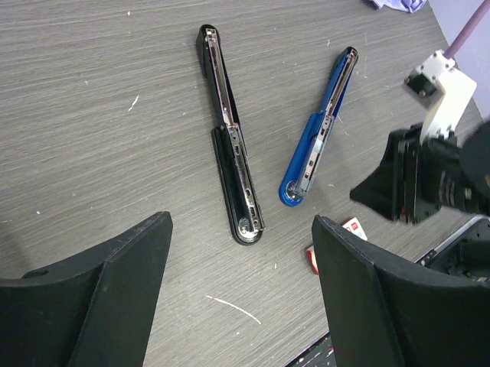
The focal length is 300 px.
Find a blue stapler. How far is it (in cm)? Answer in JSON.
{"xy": [296, 183], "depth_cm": 40.6}
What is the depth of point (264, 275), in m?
0.385
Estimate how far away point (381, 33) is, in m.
0.569
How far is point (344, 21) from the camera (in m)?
0.535
